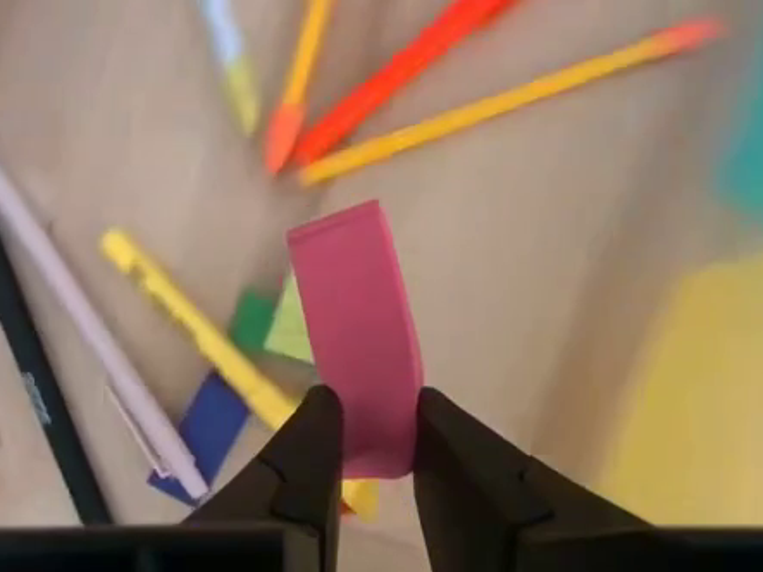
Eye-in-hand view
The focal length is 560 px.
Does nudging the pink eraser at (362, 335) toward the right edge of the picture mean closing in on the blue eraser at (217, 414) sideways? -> no
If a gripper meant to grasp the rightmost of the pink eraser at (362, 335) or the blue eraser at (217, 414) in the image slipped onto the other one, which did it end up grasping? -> the blue eraser
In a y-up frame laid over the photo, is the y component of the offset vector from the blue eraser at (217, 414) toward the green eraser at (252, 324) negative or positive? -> positive
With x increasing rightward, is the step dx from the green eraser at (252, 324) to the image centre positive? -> yes
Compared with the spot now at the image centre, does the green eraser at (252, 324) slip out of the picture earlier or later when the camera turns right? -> earlier
